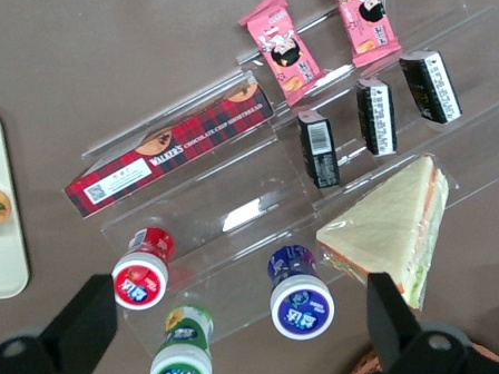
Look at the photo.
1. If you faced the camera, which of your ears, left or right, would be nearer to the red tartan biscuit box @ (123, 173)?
right
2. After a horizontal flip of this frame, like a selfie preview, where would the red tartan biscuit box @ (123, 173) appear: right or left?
right
